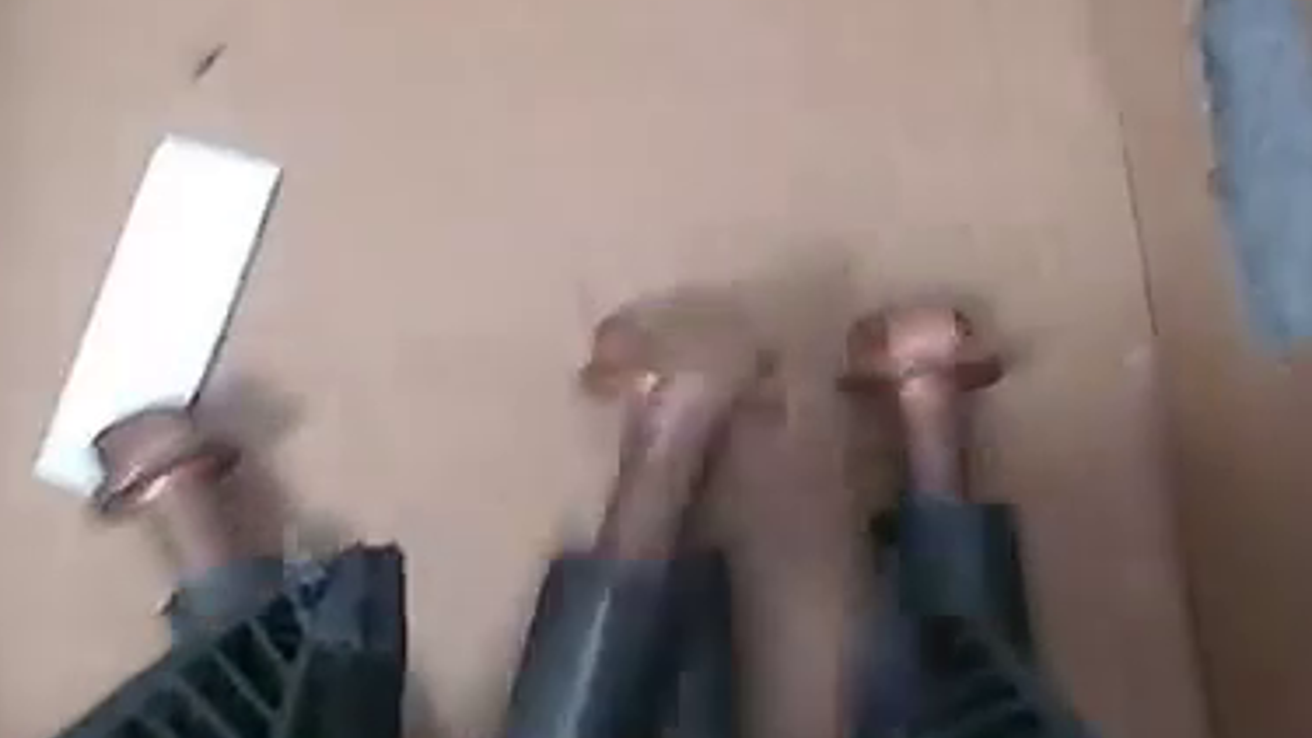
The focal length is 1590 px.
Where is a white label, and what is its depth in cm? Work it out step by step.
Pixel: (166, 313)
Edges: (91, 503), (223, 149)
Span in pixels = √((223 - 91)² + (503 - 149)²) = 378 px
Real span ≈ 5.1 cm
Depth = focal length × real span / span in pixels = 1590 × 5.1 / 378 = 21.5 cm
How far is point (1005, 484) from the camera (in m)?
0.205
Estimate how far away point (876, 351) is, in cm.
20.2
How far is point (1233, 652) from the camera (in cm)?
19.1
